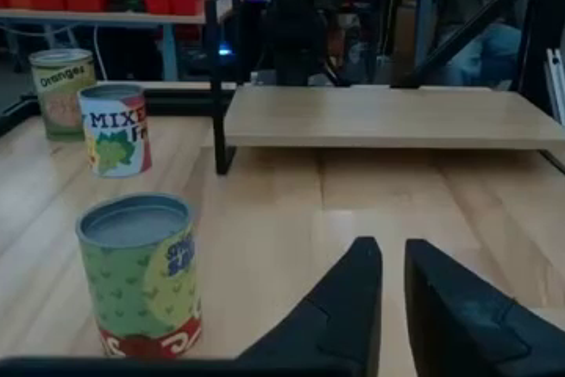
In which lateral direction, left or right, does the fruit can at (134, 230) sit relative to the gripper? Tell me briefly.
The answer is left.

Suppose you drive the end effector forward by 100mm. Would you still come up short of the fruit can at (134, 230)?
Yes.

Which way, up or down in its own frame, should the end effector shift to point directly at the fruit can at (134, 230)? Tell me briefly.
You'd move down.

